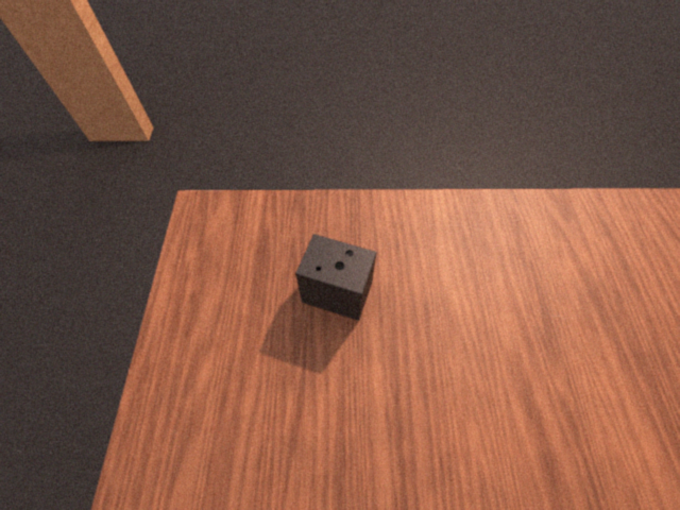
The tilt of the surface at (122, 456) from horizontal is 0°.
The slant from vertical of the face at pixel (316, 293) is 0°.
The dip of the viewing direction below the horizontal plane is 59°.
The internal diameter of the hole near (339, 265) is 1cm.
